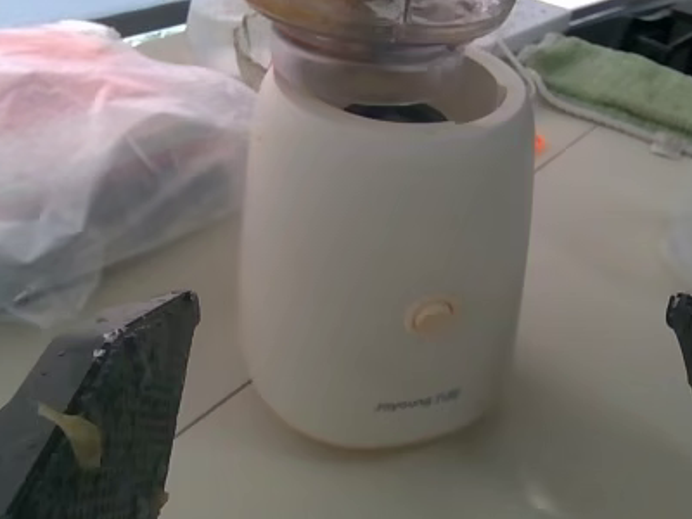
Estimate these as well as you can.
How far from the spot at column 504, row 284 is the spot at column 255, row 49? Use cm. Somewhere around 34.6 cm.
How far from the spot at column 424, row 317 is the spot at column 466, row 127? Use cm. Somewhere around 7.4 cm.
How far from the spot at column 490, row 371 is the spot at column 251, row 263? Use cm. Somewhere around 11.3 cm.
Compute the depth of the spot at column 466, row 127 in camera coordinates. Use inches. Estimated at 9.3 in.
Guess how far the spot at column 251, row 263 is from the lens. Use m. Its depth is about 0.284 m.
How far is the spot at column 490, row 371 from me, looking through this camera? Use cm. 29.6 cm or so.
